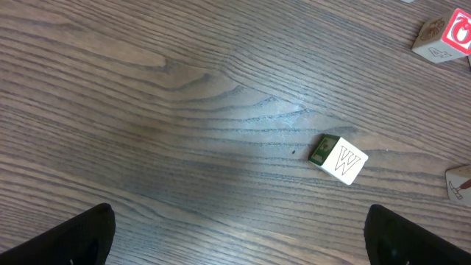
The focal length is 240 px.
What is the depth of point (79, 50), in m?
0.200
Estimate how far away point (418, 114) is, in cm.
23.2
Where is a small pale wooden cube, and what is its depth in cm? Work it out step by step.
Pixel: (339, 158)
Edge pixels: (319, 145), (359, 171)
Apparent size = √((359 - 319)² + (171 - 145)²) = 48 px
Physical size ≈ 3.9 cm
Depth = focal length × physical size / apparent size = 240 × 3.9 / 48 = 19.5 cm
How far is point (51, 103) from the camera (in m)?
0.200
